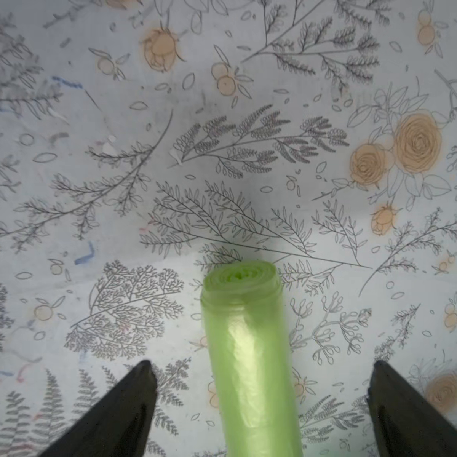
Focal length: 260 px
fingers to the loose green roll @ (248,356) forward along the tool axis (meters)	0.026
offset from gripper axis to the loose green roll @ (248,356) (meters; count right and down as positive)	[-0.008, 0.024]
